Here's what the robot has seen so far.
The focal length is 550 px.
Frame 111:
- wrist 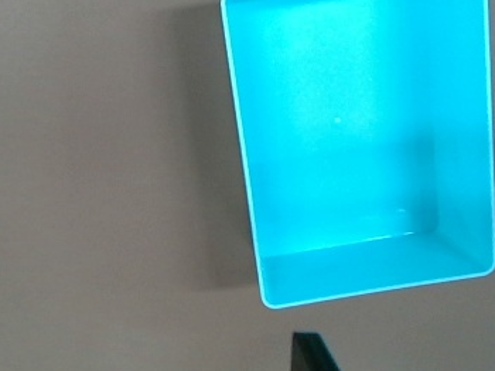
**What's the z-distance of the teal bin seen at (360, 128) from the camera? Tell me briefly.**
About 63.8 centimetres.

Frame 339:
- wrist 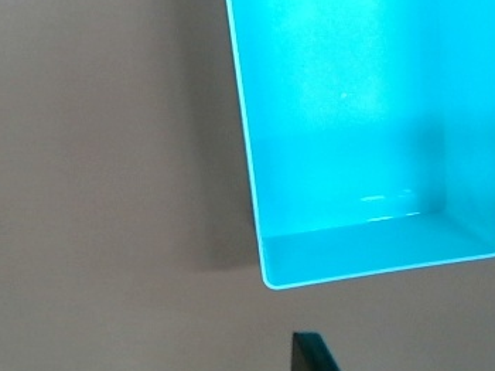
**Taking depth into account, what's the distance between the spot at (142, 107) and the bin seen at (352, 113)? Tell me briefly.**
23.0 centimetres

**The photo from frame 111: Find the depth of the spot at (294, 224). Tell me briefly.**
Approximately 66.0 centimetres.

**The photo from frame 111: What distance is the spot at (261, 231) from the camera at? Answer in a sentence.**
It's 65.6 centimetres away.

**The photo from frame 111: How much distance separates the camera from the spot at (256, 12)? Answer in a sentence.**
The depth is 58.8 centimetres.

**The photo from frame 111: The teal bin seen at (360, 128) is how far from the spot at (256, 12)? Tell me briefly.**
17.6 centimetres or so.

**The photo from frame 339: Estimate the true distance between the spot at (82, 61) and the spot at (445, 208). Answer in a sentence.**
I get 43.4 centimetres.

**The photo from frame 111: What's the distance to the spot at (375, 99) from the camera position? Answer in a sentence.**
Its depth is about 63.2 centimetres.

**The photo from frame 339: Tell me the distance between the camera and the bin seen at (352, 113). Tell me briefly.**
61.4 centimetres from the camera.

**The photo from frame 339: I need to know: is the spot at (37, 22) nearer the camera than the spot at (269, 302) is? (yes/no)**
yes

